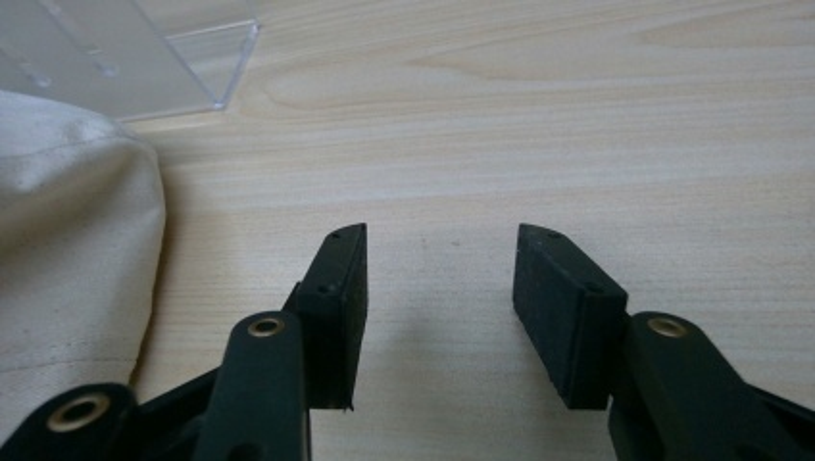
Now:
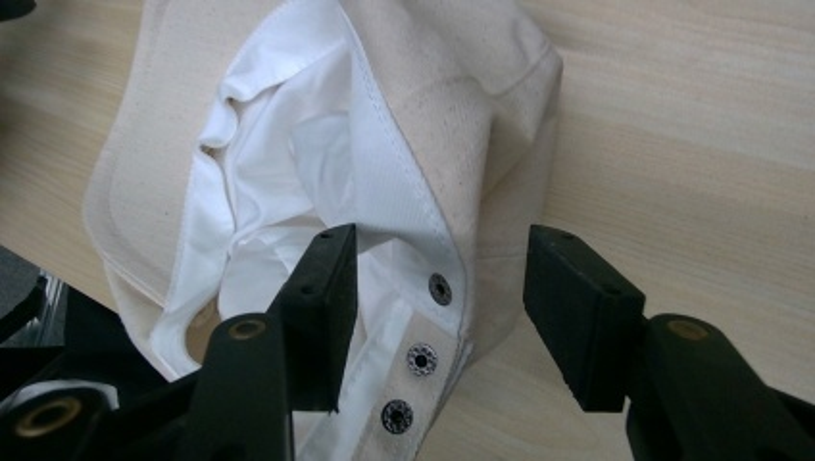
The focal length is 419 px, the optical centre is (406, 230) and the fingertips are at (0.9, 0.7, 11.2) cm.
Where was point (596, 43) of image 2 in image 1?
[220, 152]
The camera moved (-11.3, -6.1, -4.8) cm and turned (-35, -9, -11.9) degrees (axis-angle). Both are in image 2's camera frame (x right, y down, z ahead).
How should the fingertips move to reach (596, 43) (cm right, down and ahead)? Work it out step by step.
Same point in image 1: (220, 152)
Lens distortion: small
Corrected for the turn = (220, 152) rotated by (35, 9, 11.9) degrees = (295, -228)
Parallax in x = 295 - 596 = -301 px
Pixels from centre = 295 - 406 = -111 px
Depth = (focal length × move right - pixels from centre × move ahead) / parallax = (419 × (-11.3) - (-111) × (-4.8)) / (-301) = (-4734.7 - 532.8) / (-301) = -5267.5 / (-301) = 17.5 cm
Right of the camera = (x - centre x) × depth / focal length = (596 - 406) × 17.5 / 419 = 7.9 cm
Down from the camera = (y - centre y) × depth / focal length = (43 - 230) × 17.5 / 419 = -7.8 cm
From the fingertips = (right, down, depth) - fingertips = (7.9, -7.8, 17.5) - (0.9, 0.7, 11.2) = (7.0, -8.5, 6.3) cm
Would closing now pinch that exact spot? no
